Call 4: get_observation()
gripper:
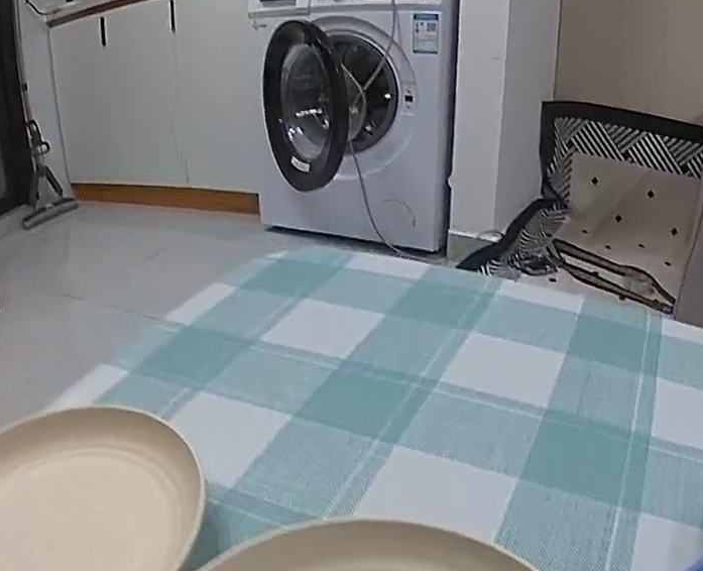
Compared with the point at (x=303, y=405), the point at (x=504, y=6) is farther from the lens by 1.00 m.
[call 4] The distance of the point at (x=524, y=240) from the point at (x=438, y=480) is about 1.58 m.
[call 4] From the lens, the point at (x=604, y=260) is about 1.73 m away.
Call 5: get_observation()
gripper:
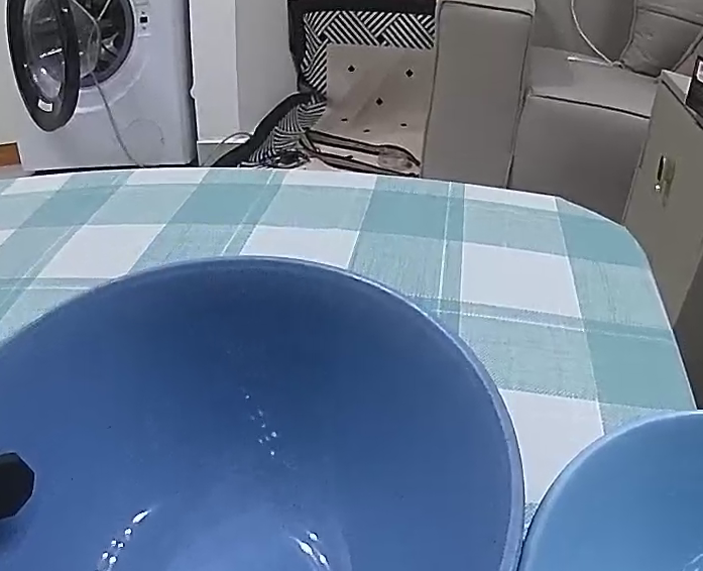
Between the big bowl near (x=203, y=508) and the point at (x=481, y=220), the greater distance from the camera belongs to the point at (x=481, y=220).
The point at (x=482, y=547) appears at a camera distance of 0.12 m.
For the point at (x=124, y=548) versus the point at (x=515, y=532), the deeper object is the point at (x=124, y=548).
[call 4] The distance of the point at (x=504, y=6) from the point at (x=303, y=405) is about 1.34 m.
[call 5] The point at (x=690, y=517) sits 0.18 m from the camera.
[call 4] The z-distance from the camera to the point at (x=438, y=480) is 0.33 m.
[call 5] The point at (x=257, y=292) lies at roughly 0.20 m from the camera.
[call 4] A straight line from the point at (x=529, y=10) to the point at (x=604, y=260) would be 0.77 m long.
